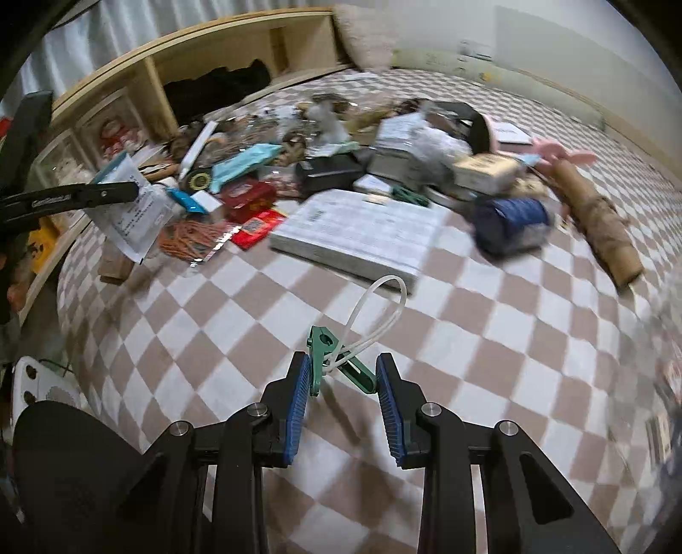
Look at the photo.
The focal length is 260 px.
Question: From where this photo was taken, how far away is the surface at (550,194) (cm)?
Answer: About 27.5 centimetres

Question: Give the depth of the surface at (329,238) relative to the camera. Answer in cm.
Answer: About 23.1 centimetres

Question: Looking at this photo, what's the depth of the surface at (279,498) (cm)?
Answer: About 12.4 centimetres

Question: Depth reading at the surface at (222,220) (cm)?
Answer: About 28.7 centimetres

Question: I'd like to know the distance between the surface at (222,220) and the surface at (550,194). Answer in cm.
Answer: About 45.1 centimetres

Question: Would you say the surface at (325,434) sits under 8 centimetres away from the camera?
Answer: No

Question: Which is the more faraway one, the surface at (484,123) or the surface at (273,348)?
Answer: The surface at (484,123)

